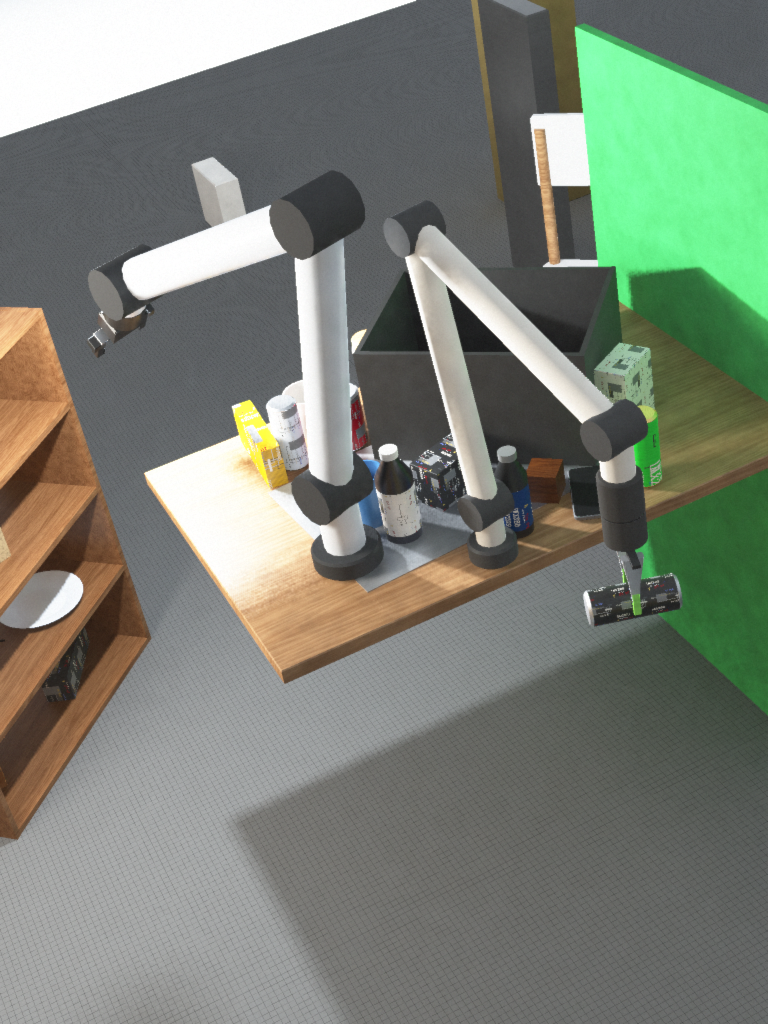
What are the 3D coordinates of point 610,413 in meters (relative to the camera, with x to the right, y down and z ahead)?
(0.298, -0.130, 2.086)

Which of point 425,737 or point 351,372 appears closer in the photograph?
point 425,737

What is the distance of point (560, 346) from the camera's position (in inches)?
114.81

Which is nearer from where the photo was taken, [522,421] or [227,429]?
[522,421]

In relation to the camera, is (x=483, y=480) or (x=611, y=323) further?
(x=611, y=323)

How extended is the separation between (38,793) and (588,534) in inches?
58.30

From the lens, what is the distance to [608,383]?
2640mm

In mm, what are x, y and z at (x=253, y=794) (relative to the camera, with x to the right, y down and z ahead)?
(-273, 591, 3312)

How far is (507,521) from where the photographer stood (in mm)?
2556

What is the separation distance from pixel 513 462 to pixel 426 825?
97.1 centimetres

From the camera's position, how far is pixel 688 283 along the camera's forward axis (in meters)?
2.86

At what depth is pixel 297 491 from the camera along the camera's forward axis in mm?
2504

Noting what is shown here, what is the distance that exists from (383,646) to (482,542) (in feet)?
3.78

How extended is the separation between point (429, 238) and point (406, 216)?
0.05 m

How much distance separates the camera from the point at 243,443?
2930mm

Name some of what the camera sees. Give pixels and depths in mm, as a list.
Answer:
- can [622,604]: 2249 mm

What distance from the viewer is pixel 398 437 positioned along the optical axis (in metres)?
2.78

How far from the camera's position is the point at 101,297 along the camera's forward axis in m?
2.52
